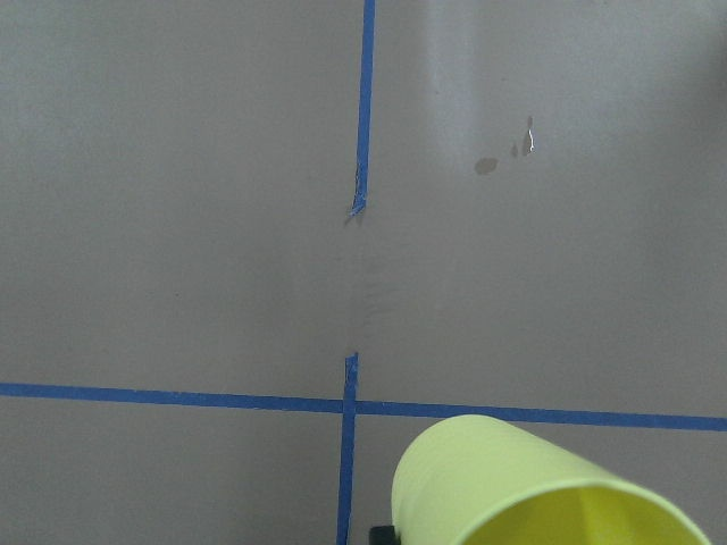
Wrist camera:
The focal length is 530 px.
1. The point at (666, 253) closer than 0.3 m to the lens?
1) No 2) Yes
1)
2. Is the point at (34, 109) less than 0.9 m from the camera?
1) Yes 2) No
1)
3. Depth of the point at (595, 212) from the viewer?
1) 0.428 m 2) 0.810 m 3) 0.227 m
1)
4. How distant is the point at (34, 109) from the point at (343, 370)?
1) 0.348 m 2) 0.585 m 3) 0.207 m 4) 0.123 m
1)
5. Give me the depth of the point at (343, 370).
1) 0.407 m 2) 0.808 m
1)
6. Tell me the distance between the camera and the point at (579, 175).
1) 0.244 m 2) 0.435 m 3) 0.137 m 4) 0.077 m
2)
